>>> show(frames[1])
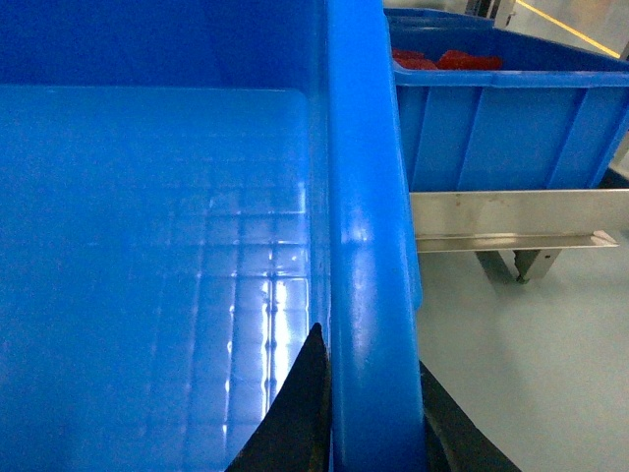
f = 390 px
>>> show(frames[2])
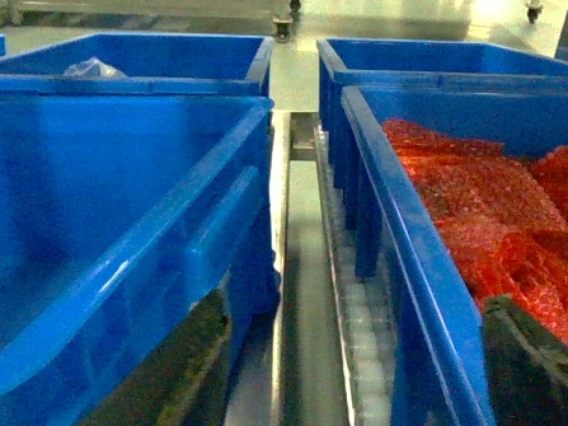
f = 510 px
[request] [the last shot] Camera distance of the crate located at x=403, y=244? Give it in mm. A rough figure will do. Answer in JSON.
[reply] {"answer_mm": 240}
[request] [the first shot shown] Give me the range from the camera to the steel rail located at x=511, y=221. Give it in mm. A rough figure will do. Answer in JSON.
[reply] {"answer_mm": 589}
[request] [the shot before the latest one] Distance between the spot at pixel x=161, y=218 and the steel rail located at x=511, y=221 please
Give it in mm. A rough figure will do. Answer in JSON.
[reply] {"answer_mm": 512}
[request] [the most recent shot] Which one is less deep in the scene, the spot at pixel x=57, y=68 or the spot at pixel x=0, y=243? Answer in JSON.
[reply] {"answer": "spot at pixel x=0, y=243"}
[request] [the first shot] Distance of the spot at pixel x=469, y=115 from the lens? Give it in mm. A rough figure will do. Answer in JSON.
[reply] {"answer_mm": 486}
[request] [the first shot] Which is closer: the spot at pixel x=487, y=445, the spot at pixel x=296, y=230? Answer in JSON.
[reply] {"answer": "spot at pixel x=487, y=445"}
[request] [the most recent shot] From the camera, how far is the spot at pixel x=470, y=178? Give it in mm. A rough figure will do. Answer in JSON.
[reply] {"answer_mm": 476}
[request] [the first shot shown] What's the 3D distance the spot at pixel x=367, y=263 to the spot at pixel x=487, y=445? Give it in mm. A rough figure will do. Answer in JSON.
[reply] {"answer_mm": 37}
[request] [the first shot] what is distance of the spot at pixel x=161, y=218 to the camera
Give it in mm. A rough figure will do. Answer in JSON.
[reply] {"answer_mm": 256}
